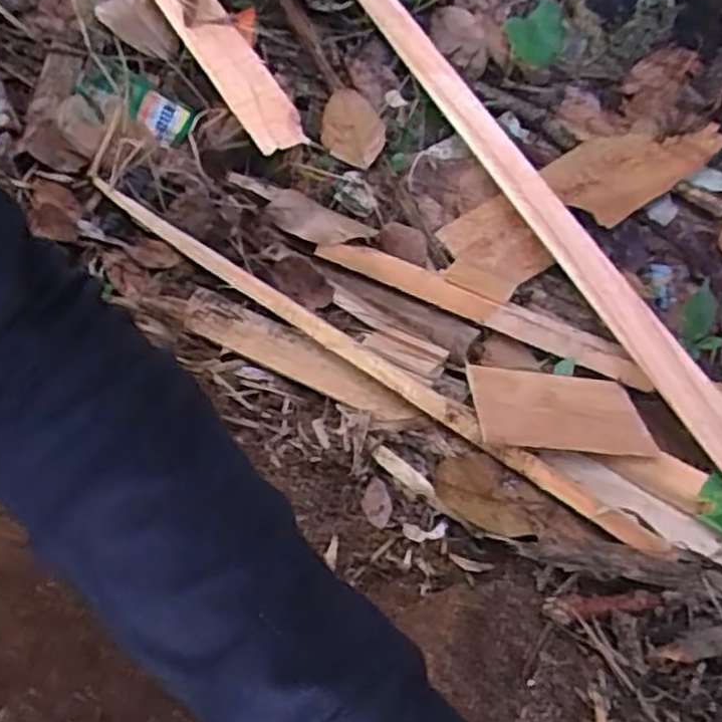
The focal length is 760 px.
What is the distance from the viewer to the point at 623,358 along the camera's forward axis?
711 millimetres

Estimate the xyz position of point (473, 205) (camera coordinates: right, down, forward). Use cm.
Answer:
(12.3, -16.9, 83.1)

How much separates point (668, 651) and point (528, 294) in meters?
0.376

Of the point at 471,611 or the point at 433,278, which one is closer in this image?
the point at 471,611

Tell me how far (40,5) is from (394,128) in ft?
1.382

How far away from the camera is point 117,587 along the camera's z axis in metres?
0.254

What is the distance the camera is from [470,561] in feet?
1.888

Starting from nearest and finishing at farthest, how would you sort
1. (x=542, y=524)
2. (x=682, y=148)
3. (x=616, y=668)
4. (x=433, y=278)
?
(x=616, y=668) < (x=542, y=524) < (x=433, y=278) < (x=682, y=148)

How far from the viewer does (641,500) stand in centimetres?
61.7

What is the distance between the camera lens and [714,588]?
55.0cm

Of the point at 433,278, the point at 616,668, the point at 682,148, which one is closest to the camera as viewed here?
the point at 616,668

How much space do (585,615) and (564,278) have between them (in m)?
0.362

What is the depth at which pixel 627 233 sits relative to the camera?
0.822 meters

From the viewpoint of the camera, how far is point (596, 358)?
0.709 metres

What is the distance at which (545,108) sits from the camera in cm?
89.3

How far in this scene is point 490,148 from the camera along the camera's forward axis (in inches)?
32.41

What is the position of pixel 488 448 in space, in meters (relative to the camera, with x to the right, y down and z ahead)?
(0.106, 0.072, 0.626)

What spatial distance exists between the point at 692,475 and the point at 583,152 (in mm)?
402

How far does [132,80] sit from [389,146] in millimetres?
293

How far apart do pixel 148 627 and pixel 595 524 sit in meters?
0.419

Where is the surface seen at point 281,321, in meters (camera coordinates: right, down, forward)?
(-0.074, -0.037, 0.727)

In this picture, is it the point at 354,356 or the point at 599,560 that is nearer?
the point at 599,560
